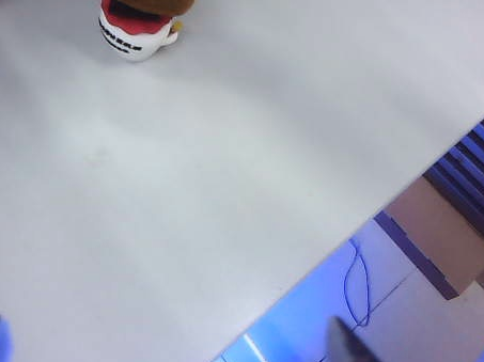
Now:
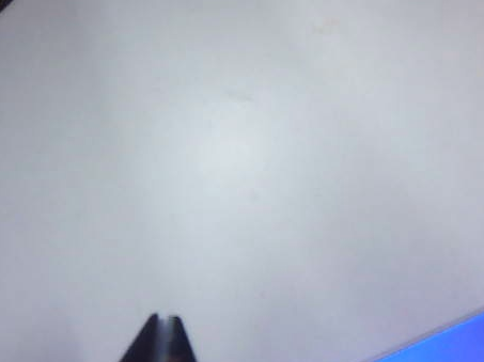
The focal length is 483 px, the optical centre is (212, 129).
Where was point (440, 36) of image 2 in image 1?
[181, 144]
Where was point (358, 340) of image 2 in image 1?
out of view
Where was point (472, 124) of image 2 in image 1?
[200, 219]
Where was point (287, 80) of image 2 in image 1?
[70, 218]
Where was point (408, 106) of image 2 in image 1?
[158, 216]
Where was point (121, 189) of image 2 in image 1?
out of view
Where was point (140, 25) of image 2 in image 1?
out of view
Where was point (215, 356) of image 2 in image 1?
out of view
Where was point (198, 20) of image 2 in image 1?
out of view
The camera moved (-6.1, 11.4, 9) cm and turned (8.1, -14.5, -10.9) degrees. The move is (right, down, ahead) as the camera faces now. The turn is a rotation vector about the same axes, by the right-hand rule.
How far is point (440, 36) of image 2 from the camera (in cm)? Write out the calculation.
In image 1: (181, 144)
Lens distortion: small
Without the rotation = (181, 144) rotated by (-8.1, 14.5, 10.9) degrees = (295, 219)
Shift in y = 219 - 36 = 183 px
Pixels from centre = 219 - 129 = 90 px
Depth = (focal length * move down - pixels from centre * move ahead) / shift = (483 * 11.4 - 90 * 9) / 183 = (5506.2 - 810) / 183 = 4696.2 / 183 = 25.7 cm
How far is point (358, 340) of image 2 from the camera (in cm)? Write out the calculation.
In image 1: out of view, so can't triangulate
Estimated depth ≈ 15.8 cm
